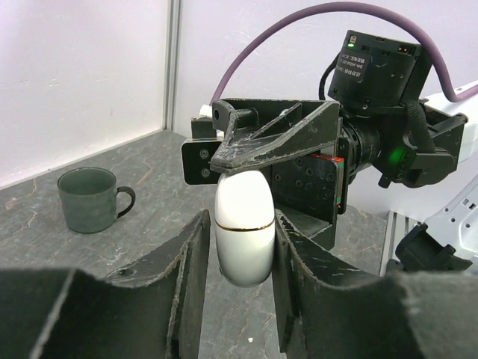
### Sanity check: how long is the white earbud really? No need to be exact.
around 4 cm

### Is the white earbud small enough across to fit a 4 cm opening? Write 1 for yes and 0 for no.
1

